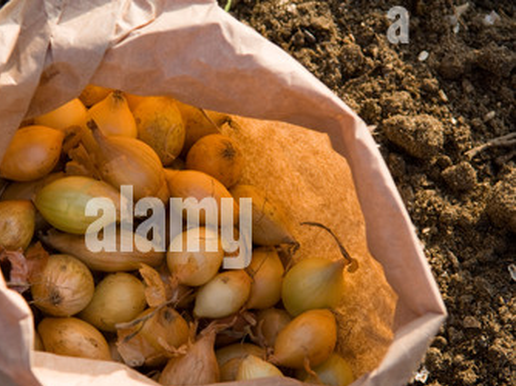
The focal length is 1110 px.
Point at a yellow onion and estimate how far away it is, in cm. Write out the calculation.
Pixel: (107, 257)
Endpoints: (40, 238), (162, 260)
Size in pixels = sqrt((162 - 40)^2 + (260 - 238)^2) = 124 px
Physical size: about 4.3 cm
Depth = focal length * physical size / size in pixels = 1110 * 4.3 / 124 = 38.5 cm
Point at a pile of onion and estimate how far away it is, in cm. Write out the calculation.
Pixel: (159, 270)
Endpoints: (8, 150), (354, 375)
Size in pixels = sqrt((354 - 8)^2 + (375 - 150)^2) = 413 px
Physical size: about 14.3 cm
Depth = focal length * physical size / size in pixels = 1110 * 14.3 / 413 = 38.4 cm
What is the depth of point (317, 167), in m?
0.395
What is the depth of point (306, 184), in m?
0.401
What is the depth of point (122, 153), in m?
0.383
